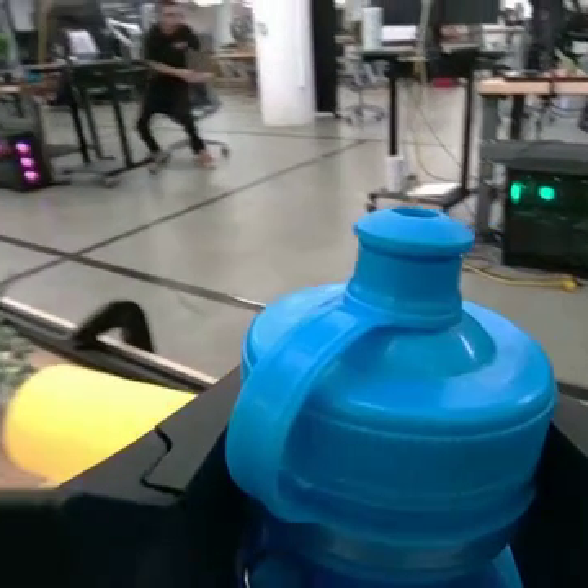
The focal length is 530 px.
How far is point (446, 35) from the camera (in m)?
2.916
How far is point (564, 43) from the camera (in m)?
2.757
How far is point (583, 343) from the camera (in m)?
2.008
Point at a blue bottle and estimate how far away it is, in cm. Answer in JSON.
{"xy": [389, 423], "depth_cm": 6.5}
